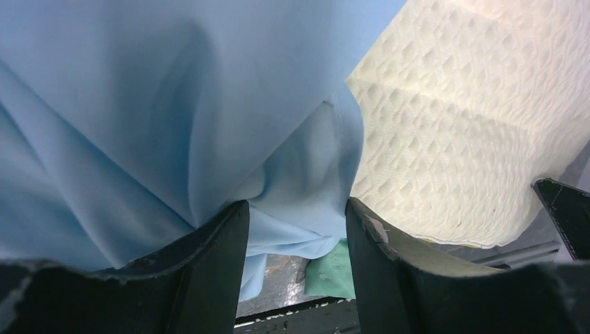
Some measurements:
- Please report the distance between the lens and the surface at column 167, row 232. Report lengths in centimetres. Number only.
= 13.6
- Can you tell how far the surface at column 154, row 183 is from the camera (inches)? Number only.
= 5.0
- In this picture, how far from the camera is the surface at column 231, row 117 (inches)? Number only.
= 4.9
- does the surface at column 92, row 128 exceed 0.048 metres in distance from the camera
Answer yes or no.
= yes
